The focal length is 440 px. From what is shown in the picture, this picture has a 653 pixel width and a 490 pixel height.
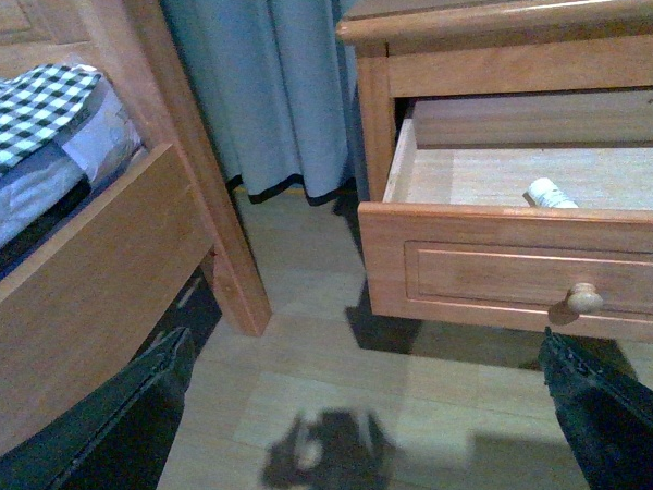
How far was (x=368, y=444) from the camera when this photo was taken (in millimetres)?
614

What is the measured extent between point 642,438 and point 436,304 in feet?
1.13

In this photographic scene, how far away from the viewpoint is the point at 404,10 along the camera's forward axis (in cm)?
43.7

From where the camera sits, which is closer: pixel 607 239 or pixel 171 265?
pixel 607 239

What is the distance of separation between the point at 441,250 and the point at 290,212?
0.75 meters

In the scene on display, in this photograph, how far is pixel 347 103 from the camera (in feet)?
2.98

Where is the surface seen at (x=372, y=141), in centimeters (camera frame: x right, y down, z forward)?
(5.8, -12.9, 54.4)

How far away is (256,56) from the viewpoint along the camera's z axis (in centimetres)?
89.5

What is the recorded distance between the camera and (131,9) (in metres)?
0.46

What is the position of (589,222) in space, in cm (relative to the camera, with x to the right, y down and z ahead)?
(19.0, -1.6, 31.2)

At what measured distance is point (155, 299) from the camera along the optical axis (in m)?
0.55

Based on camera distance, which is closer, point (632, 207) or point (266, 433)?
point (632, 207)

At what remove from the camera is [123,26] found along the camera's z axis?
1.506 feet

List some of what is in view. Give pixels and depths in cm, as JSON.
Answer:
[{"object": "wooden floor", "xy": [306, 316], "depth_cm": 81.8}]

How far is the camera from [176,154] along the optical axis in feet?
1.84

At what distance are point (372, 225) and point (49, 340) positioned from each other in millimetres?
324

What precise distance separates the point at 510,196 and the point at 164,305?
45.0 centimetres

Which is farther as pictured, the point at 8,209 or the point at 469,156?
the point at 469,156
